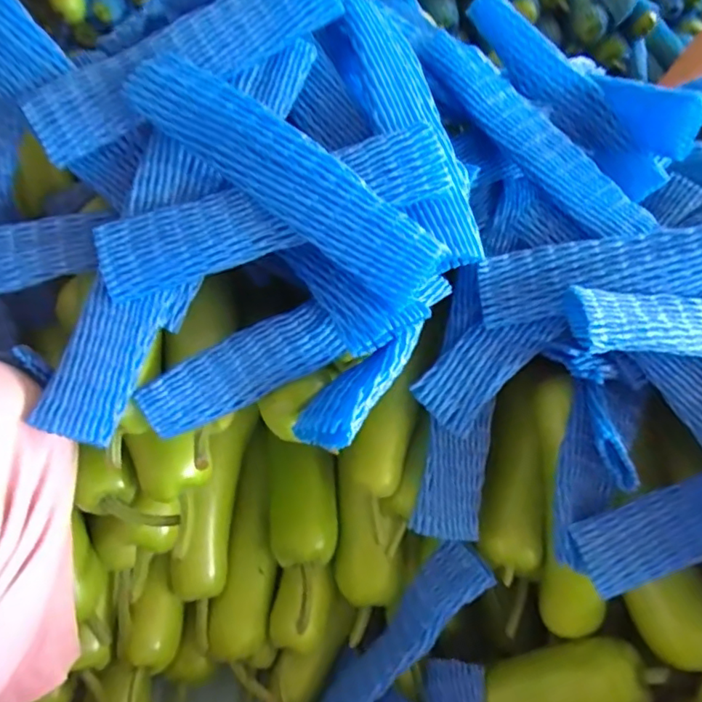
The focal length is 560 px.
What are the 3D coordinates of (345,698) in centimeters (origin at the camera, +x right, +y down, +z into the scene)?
(-0.5, 31.2, 50.8)

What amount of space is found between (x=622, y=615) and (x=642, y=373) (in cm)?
21.5

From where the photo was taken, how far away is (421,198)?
37.9 centimetres

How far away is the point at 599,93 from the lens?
496 millimetres

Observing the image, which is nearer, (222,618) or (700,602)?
(700,602)

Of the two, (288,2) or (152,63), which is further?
(288,2)

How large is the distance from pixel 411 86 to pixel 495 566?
408 mm

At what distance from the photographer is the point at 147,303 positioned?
372 mm

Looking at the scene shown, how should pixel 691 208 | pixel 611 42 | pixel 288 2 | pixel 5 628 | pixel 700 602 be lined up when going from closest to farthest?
1. pixel 5 628
2. pixel 288 2
3. pixel 700 602
4. pixel 691 208
5. pixel 611 42

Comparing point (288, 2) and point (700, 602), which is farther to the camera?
point (700, 602)

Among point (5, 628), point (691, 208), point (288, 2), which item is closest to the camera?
point (5, 628)

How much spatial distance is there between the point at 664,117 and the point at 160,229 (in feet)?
1.364

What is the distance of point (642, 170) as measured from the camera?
0.485m

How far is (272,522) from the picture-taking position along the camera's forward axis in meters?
0.528

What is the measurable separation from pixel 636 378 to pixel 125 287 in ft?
1.252

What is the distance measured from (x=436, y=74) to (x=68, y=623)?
53.5 cm

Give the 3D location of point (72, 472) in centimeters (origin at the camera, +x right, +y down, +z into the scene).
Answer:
(-19.4, 8.4, 38.3)

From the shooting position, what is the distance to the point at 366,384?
1.204 feet

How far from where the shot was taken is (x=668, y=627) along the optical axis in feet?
1.522

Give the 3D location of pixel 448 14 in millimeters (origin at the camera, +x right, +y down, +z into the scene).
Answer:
(186, -647, 1053)

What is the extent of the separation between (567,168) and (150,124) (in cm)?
32.9

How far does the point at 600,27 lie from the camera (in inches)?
41.71

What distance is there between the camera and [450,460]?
47.6 centimetres
